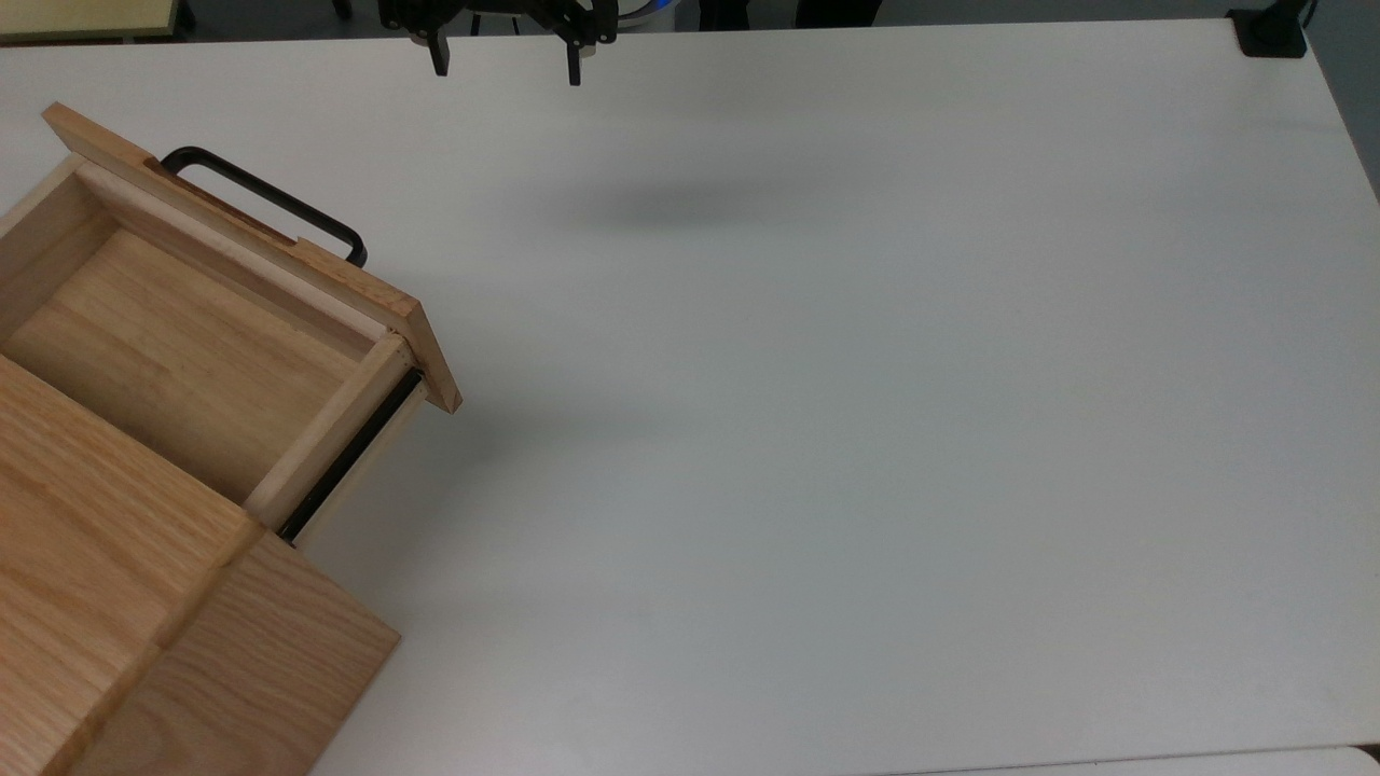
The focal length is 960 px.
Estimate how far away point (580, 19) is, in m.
0.63
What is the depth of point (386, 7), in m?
0.61
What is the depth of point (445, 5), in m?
0.60
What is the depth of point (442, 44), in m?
0.66
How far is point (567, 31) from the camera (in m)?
0.62
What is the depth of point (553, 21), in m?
0.61
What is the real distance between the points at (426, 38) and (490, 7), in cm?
5.6
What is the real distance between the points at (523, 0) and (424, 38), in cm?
8.9
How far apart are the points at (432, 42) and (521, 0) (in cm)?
8.2
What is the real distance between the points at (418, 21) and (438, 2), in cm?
2.5
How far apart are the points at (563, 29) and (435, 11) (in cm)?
8.1
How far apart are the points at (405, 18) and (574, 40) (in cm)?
10.9
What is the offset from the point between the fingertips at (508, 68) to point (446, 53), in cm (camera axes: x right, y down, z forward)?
-4.2, -0.9, -0.4
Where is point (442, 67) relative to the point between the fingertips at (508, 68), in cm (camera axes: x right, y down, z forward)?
-4.3, 0.3, -1.2
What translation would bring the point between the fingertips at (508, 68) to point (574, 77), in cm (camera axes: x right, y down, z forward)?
4.7, 0.9, -1.0
